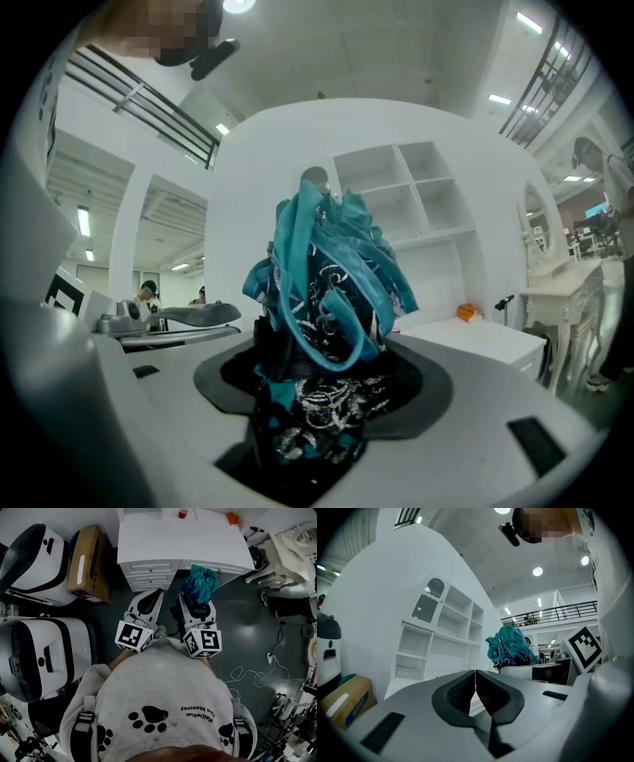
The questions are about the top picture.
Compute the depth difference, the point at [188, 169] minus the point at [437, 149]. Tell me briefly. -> It's 83 cm deeper.
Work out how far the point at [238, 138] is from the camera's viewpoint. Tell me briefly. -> 183 cm from the camera.
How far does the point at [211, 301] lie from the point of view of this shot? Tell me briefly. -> Roughly 147 cm.
